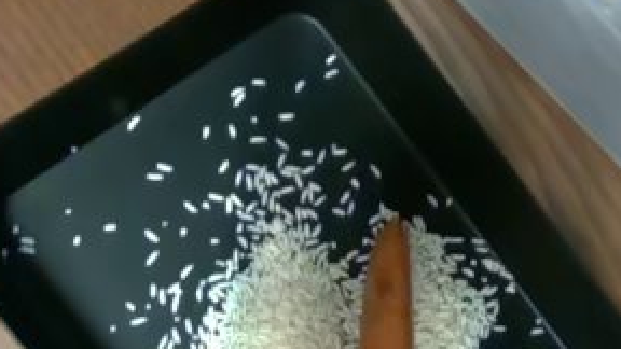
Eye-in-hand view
### Depth order question: does point (522, 104) come after point (197, 31) going away from the camera?
yep

### In the actual world, point (253, 119) is how far from point (533, 278)? In cm, please. No need to be exact. Reply in plain English.
They're about 14 cm apart.

### Using depth, how far is point (117, 184) from point (326, 70)? In cm, please. No need to be exact. Reply in plain English.
Approximately 10 cm.

### What's the range from the camera to point (253, 119)? In cm, please. No need to be exact. Reply in plain English.
I'd say 30 cm.

